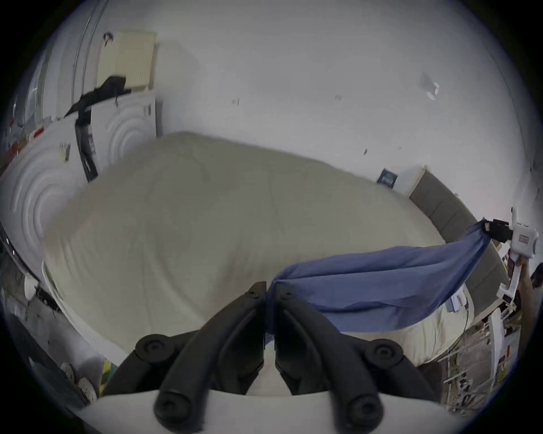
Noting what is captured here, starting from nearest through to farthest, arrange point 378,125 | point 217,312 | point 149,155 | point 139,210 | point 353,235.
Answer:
point 217,312
point 139,210
point 353,235
point 149,155
point 378,125

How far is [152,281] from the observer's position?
263 millimetres

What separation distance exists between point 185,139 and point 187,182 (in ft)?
1.78

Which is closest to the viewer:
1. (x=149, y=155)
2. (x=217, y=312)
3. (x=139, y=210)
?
(x=217, y=312)

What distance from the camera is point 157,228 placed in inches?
14.02

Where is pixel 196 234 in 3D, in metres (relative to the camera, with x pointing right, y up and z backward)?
(-0.193, -0.042, -0.379)

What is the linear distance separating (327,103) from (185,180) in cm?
94.3

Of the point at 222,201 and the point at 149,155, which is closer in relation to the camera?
the point at 222,201

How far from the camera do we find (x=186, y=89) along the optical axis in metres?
0.79

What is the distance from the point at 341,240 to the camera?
0.48m

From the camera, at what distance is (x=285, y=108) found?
0.87 m

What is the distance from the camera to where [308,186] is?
0.69 metres

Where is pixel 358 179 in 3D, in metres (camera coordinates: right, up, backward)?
(0.592, 0.260, -0.975)

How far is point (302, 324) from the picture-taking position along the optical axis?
0.07m

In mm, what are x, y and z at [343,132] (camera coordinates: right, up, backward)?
(487, 585, -924)

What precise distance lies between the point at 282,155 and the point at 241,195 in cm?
53.3

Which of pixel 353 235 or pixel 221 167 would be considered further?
pixel 221 167

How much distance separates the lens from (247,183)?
0.59 metres

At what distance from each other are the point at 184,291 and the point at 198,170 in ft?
1.59

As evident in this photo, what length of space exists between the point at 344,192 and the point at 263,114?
709 millimetres

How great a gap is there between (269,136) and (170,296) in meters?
1.05

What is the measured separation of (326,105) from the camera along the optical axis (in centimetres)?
82.6

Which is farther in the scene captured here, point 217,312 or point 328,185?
point 328,185
